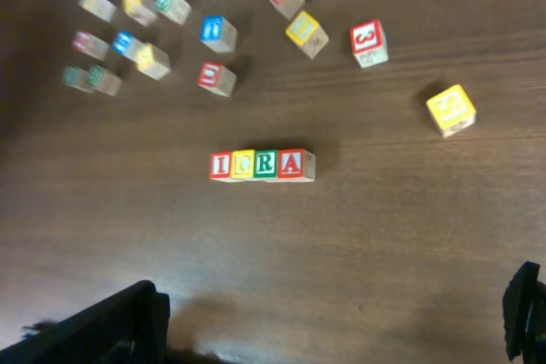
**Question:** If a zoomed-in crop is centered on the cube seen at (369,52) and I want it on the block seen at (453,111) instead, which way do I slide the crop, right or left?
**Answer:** right

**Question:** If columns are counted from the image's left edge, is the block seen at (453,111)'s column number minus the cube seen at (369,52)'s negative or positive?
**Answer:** positive

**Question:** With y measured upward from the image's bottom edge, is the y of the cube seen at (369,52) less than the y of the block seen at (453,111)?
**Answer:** no

